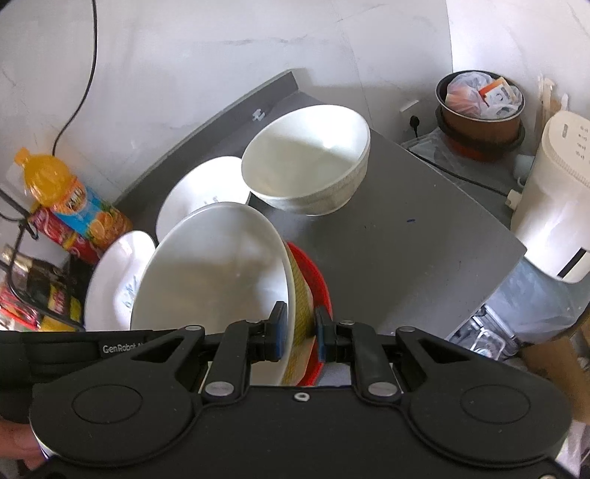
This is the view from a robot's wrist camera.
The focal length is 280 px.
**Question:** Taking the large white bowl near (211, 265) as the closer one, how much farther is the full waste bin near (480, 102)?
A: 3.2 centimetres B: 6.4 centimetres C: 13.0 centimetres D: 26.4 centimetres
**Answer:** D

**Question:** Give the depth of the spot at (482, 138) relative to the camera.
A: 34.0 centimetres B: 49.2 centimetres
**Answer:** B

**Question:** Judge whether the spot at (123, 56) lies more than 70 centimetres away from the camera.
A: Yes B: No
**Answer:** B

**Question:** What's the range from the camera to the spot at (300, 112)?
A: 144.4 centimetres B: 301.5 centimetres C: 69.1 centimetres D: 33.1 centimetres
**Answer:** D

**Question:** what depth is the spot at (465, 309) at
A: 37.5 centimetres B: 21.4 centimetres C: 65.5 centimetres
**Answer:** B

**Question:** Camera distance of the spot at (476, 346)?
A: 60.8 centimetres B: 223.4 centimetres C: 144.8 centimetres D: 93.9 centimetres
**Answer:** A

